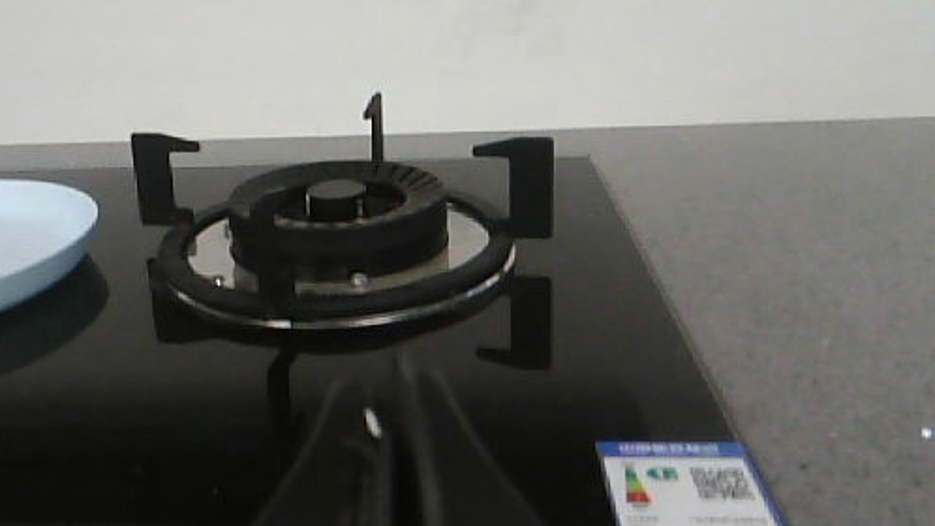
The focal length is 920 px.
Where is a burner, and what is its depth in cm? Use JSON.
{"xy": [350, 243], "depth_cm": 41.5}
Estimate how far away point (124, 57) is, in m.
0.734
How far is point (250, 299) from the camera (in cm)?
39.9
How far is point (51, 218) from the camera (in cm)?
51.0
